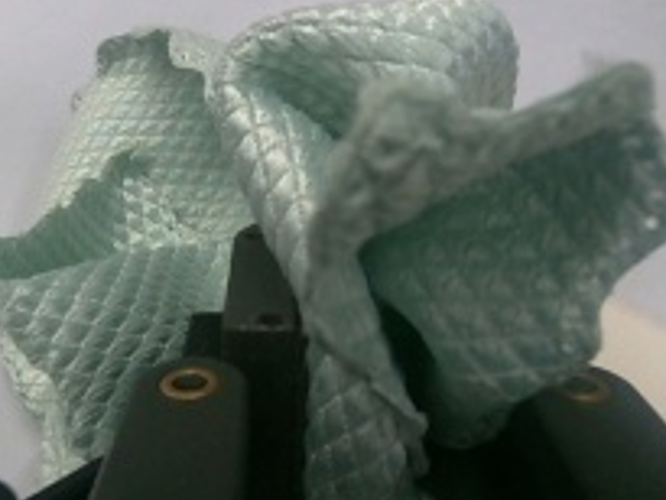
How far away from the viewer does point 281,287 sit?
3.22 inches

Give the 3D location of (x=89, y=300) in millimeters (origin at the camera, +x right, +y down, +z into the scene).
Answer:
(-33, 7, 94)

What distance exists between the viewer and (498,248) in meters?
0.077

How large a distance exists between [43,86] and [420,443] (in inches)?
4.74

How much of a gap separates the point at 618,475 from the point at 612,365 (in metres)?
0.080

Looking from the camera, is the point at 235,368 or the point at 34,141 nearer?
the point at 235,368

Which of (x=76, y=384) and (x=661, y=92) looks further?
(x=661, y=92)

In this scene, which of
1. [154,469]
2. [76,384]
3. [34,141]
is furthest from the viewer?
[34,141]

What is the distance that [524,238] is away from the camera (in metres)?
0.076

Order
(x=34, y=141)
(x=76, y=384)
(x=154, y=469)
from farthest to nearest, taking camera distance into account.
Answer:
(x=34, y=141), (x=76, y=384), (x=154, y=469)

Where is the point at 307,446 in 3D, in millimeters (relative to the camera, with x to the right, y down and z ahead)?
(-3, 22, 77)

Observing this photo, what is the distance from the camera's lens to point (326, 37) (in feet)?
0.256

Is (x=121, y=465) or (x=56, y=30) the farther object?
(x=56, y=30)

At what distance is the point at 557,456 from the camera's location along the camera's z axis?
0.066m

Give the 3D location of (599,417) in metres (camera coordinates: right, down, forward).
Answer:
(0.027, 0.017, 0.072)

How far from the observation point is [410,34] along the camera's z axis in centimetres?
7.7

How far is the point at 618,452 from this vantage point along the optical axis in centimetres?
6.6

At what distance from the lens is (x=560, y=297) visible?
76 mm

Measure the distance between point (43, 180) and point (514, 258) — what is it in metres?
0.106

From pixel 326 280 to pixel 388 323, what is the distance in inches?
0.44

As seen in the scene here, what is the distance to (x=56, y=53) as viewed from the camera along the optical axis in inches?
6.24
